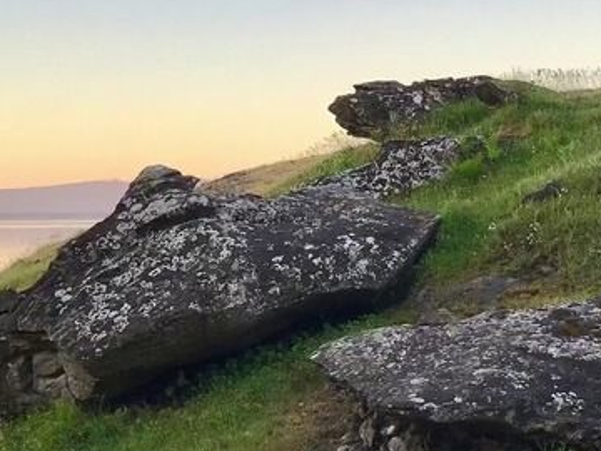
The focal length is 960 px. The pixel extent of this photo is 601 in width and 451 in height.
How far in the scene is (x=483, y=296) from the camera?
40.8 feet

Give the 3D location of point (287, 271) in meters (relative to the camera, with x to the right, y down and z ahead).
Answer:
(-0.16, 0.60, 12.61)

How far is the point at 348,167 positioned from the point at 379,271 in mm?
10341

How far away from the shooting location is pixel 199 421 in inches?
459

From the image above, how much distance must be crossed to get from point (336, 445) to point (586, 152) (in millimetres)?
10749

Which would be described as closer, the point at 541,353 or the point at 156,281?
the point at 541,353

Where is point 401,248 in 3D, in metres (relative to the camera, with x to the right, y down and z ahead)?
(1.42, 0.32, 13.49)

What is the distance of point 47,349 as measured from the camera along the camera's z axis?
13535 millimetres

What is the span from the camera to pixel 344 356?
997 cm

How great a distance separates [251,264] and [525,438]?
5368 mm

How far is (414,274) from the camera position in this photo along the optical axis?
44.9ft

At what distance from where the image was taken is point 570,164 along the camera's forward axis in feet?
55.5

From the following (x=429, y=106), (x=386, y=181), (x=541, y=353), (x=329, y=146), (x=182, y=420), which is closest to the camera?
(x=541, y=353)

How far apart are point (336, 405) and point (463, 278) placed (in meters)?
3.36

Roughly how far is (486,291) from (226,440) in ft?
13.1

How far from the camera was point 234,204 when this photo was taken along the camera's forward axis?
1390 centimetres

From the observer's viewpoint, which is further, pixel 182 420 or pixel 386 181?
pixel 386 181

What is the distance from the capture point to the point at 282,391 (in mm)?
11595

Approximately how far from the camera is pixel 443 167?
19.7 m

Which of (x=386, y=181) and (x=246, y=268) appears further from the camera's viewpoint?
(x=386, y=181)

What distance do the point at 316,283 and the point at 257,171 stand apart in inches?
764

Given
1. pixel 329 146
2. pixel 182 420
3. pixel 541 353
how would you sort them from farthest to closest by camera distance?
pixel 329 146
pixel 182 420
pixel 541 353

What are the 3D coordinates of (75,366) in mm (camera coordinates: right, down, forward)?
(-2834, 1804, 12660)
